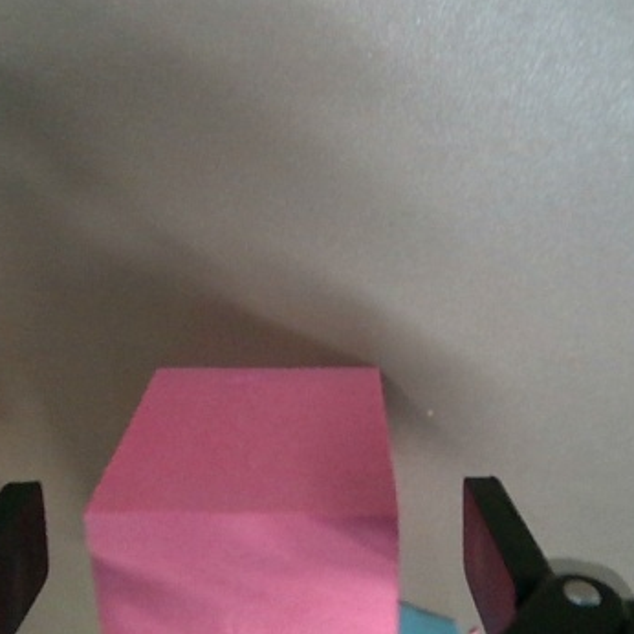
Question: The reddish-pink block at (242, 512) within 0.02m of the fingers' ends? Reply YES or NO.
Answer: NO

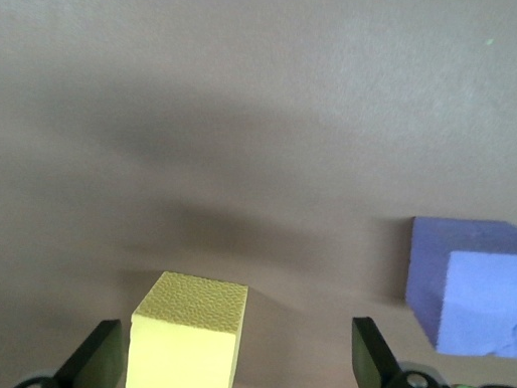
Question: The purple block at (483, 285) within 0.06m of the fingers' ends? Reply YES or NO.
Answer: NO

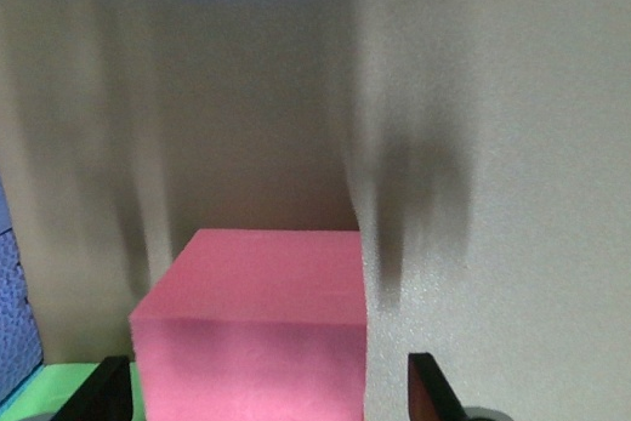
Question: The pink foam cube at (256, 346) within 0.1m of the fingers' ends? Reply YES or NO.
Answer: YES

